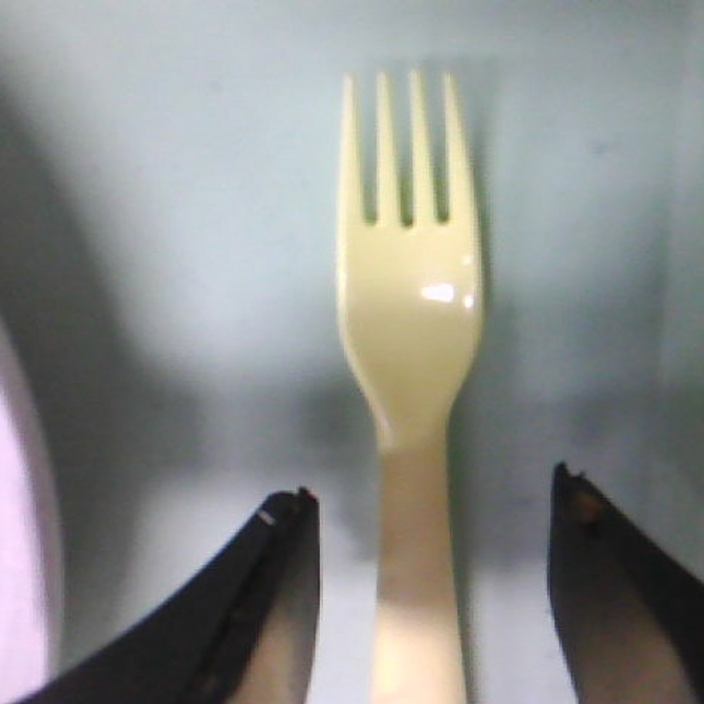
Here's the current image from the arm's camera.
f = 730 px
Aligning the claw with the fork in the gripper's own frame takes 0.4 cm left and 3.6 cm up.
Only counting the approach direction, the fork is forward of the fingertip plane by 2.7 cm.
